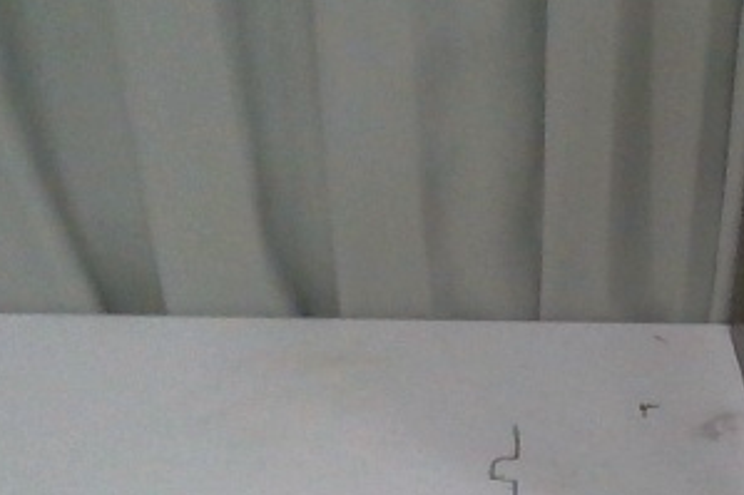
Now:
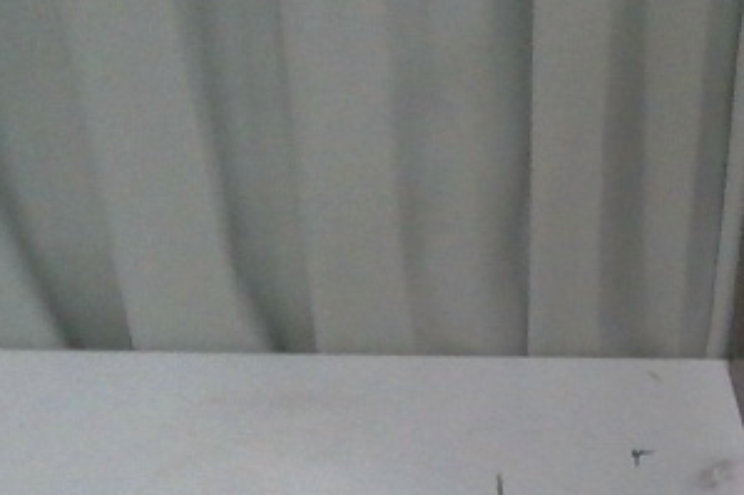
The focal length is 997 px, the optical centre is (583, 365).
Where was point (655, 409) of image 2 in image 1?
[661, 369]
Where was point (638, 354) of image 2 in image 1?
[645, 319]
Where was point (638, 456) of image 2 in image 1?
[645, 409]
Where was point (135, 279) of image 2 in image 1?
[171, 247]
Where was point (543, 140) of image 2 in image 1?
[557, 114]
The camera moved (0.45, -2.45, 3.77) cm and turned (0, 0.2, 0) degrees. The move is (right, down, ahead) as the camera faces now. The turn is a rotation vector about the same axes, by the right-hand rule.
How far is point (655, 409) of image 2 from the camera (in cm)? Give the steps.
In image 1: (661, 369)
Lens distortion: small
With the camera's turn undone = (661, 369) rotated by (0, -0.2, 0) degrees = (657, 369)
Shift in y = 369 - 409 = -40 px
Pixels from centre = 369 - 365 = 4 px
Depth = (focal length * move down - pixels from centre * move ahead) / shift = (997 * (-2.45) - 4 * 3.77) / (-40) = (-2442.65 - 15.08) / (-40) = -2457.73 / (-40) = 61.4 cm
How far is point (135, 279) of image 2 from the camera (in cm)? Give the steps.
In image 1: (171, 247)
Lens distortion: small
With the camera's turn undone = (171, 247) rotated by (0, -0.2, 0) degrees = (167, 247)
Shift in x = 167 - 135 = 32 px
Pixels from centre = 167 - 583 = -416 px
Depth = (focal length * move right - pixels from centre * move ahead) / shift = (997 * 0.45 - (-416) * 3.77) / 32 = (448.65 - (-1568.32)) / 32 = 2016.97 / 32 = 63.0 cm
